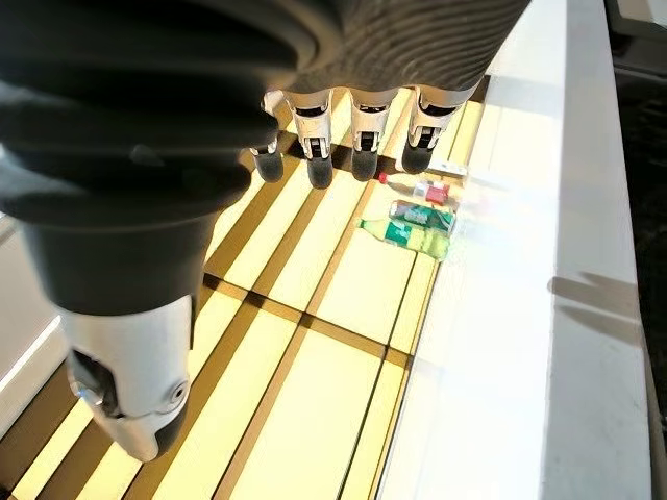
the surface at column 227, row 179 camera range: 64 millimetres.
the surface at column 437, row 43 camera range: 77 millimetres.
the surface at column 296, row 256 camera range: 804 millimetres.
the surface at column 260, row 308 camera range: 745 millimetres.
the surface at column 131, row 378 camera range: 77 millimetres.
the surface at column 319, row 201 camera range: 881 millimetres.
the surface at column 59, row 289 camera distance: 65 millimetres.
